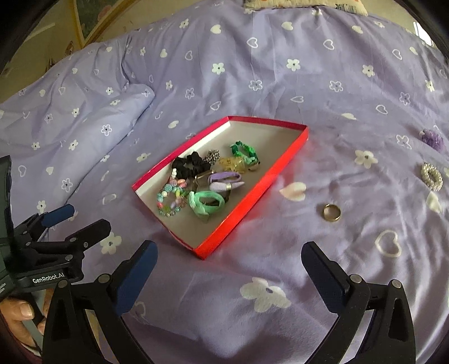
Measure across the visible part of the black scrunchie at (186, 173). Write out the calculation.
True size ≈ 5.3 cm
Edges: (176, 172), (202, 159)
Apparent size = √((202 − 176)² + (172 − 159)²) = 29 px
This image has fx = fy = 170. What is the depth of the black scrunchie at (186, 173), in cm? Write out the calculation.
Depth = focal length × true size / apparent size = 170 × 5.3 / 29 = 31.1 cm
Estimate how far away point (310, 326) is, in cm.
8.1
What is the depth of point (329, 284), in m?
0.067
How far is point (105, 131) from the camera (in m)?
0.480
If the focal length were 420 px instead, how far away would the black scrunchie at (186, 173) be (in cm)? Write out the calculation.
Depth = focal length × true size / apparent size = 420 × 5.3 / 29 = 76.8 cm
